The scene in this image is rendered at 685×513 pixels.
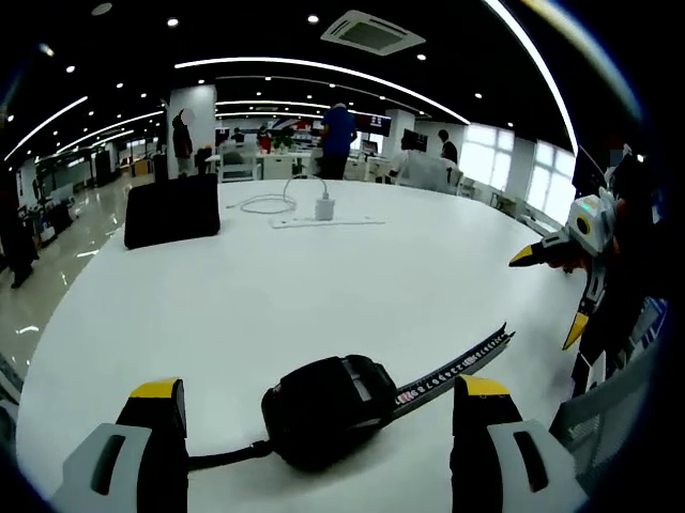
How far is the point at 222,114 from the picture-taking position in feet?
14.94

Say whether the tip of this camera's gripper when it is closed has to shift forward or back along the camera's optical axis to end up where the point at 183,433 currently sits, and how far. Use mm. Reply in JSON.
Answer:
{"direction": "back", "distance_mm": 58}

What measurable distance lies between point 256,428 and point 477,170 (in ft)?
20.64

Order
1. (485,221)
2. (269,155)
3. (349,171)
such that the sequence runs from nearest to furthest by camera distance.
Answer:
(485,221) < (269,155) < (349,171)

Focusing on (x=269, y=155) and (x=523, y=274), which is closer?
(x=523, y=274)

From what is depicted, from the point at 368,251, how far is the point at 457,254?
0.768 feet

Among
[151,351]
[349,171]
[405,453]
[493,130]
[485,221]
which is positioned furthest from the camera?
[493,130]

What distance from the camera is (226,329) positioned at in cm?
22.4

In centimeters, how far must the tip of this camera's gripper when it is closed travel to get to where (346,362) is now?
1.0

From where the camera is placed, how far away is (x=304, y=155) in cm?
284.7

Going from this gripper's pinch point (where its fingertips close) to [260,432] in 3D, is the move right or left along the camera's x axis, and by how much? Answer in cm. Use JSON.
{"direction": "left", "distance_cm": 5.9}

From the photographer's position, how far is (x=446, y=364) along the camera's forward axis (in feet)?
0.68

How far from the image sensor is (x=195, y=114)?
3439 millimetres

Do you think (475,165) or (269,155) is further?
(475,165)

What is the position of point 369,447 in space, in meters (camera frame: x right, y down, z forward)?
(0.031, 0.140, 0.139)

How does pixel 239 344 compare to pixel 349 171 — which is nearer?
pixel 239 344

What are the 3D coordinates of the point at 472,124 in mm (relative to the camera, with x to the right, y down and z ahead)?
(3733, -3873, 4201)

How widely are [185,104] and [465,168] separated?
6.99 meters

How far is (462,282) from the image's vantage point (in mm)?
373

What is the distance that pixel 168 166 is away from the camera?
3.62 metres

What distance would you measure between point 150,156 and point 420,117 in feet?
23.54

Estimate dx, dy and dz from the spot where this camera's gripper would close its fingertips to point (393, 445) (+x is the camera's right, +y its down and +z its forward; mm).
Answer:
(47, 84, 25)

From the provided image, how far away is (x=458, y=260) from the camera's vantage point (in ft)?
1.49

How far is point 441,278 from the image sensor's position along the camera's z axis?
1.229ft

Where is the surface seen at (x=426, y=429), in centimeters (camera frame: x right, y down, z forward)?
(8.4, 14.0, 15.2)

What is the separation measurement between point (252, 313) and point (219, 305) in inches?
1.77

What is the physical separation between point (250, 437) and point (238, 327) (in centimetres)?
12.4
